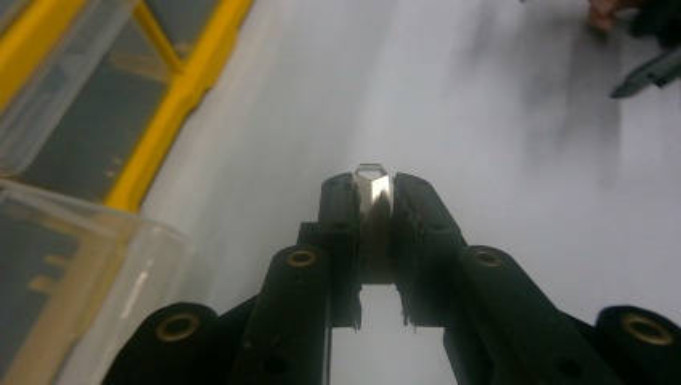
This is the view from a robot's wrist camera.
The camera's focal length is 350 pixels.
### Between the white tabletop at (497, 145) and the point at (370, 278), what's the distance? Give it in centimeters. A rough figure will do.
Around 20 cm.

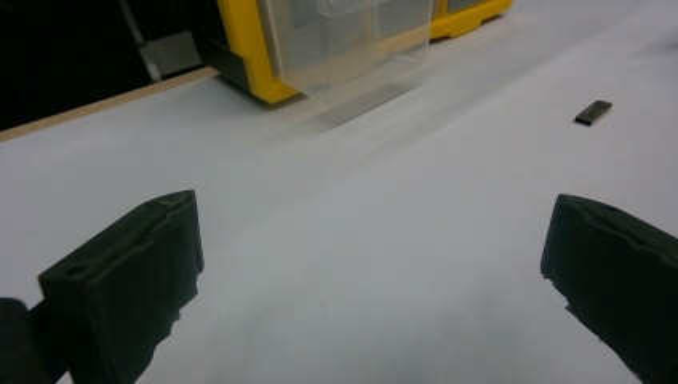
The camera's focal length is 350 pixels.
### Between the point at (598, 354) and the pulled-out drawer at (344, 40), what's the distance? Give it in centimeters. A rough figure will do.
Around 23 cm.

